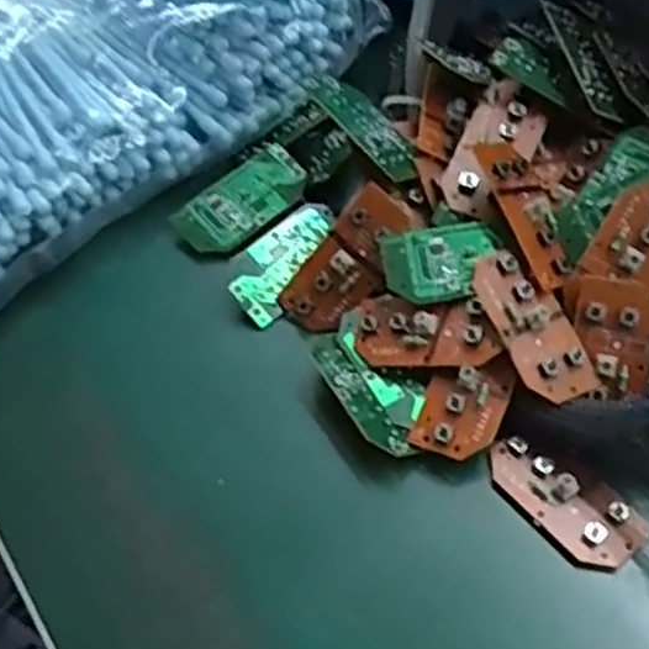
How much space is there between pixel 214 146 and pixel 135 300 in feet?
0.28

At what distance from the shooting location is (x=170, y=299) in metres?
0.37

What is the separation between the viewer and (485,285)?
1.031ft

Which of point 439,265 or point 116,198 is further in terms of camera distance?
point 116,198

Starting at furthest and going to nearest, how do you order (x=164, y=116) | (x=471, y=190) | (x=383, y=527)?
(x=164, y=116) → (x=471, y=190) → (x=383, y=527)

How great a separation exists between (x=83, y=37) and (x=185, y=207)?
0.10 metres

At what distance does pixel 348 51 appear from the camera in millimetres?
431

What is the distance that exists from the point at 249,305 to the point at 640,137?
0.17 m

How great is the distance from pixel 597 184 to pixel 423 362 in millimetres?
100

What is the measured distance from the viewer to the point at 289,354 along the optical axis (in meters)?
0.35

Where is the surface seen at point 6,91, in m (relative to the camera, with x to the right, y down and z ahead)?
(-0.138, -0.101, 0.399)

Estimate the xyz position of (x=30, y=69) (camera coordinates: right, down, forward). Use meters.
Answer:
(-0.128, -0.111, 0.400)

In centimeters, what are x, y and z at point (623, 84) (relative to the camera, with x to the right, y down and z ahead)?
(11.9, -9.5, 34.0)

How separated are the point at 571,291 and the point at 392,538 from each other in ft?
0.37

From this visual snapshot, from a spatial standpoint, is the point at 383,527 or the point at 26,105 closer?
the point at 383,527

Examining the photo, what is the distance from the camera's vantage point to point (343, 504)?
0.31m

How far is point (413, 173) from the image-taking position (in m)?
0.36

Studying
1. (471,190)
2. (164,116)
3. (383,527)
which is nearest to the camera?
(383,527)

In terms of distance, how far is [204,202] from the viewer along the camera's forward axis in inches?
15.31

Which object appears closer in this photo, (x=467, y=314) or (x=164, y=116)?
(x=467, y=314)

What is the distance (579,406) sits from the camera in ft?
1.00

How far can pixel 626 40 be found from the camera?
36.7 cm

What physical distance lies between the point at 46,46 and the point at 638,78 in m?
0.26
